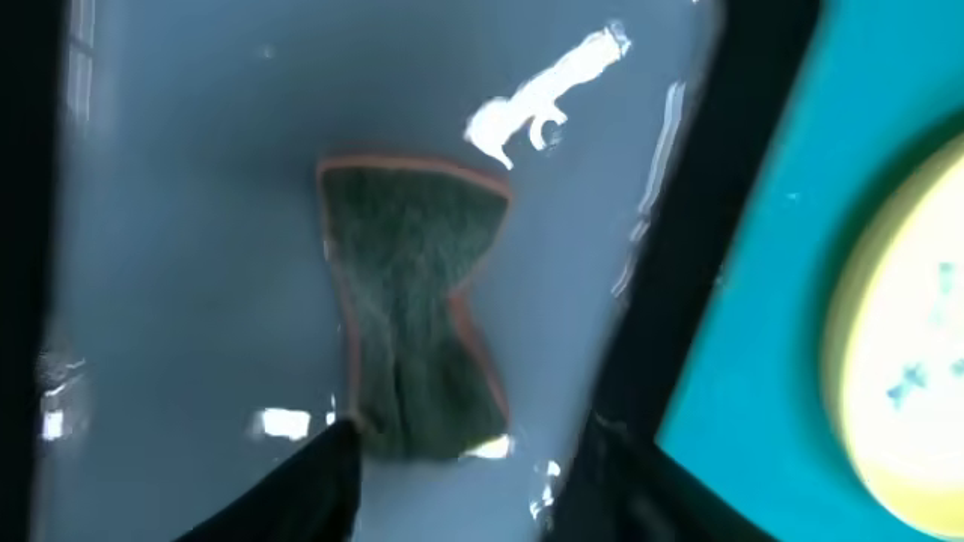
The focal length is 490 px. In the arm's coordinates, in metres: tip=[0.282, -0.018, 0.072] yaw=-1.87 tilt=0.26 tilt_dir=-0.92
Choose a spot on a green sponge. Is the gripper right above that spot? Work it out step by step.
Green sponge: at (407, 325)
Going straight down, the gripper lands at: (451, 340)
Error right in the picture ≈ -0.013 m
Error up in the picture ≈ 0.005 m
Picture right, in the arm's axes = (cos(yaw), sin(yaw)) = (cos(-1.87), sin(-1.87)) = (-0.295, -0.956)
Picture up, in the arm's axes = (-sin(yaw), cos(yaw)) = (0.956, -0.295)
Move = error right × picture right + error up × picture up = -0.013 × (-0.295, -0.956) + 0.005 × (0.956, -0.295) = (0.009, 0.011) m
Goal = tip + move = (0.282, -0.018) + (0.009, 0.011) = (0.291, -0.007) m
Distance to move = √(0.009² + 0.011²) = 0.014 m
Lined up (within 0.02 m)? 0.014 < 0.02, so yes
